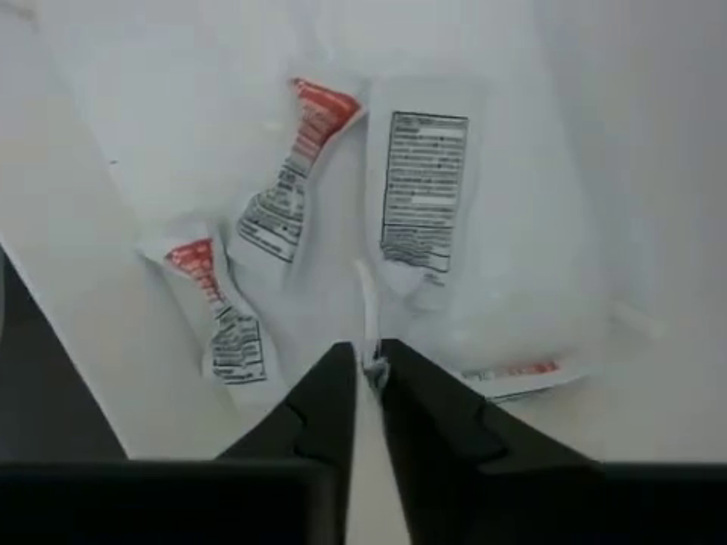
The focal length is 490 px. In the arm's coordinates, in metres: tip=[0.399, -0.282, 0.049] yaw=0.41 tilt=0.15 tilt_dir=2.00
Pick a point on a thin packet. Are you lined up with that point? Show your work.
Thin packet: at (367, 309)
Going straight down, the gripper lands at: (351, 309)
Error right in the image ≈ 0.004 m
Error up in the image ≈ 0.000 m
Image right, in the arm's axes = (cos(yaw), sin(yaw)) = (cos(0.41), sin(0.41)) = (0.917, 0.399)
Image up, in the arm's axes = (-sin(yaw), cos(yaw)) = (-0.399, 0.917)
Move = error right × image right + error up × image up = 0.004 × (0.917, 0.399) + 0.000 × (-0.399, 0.917) = (0.004, 0.002) m
Target = tip + move = (0.399, -0.282) + (0.004, 0.002) = (0.403, -0.280) m
Distance to move = √(0.004² + 0.002²) = 0.004 m
Lined up (within 0.02 m)? 0.004 < 0.02, so yes
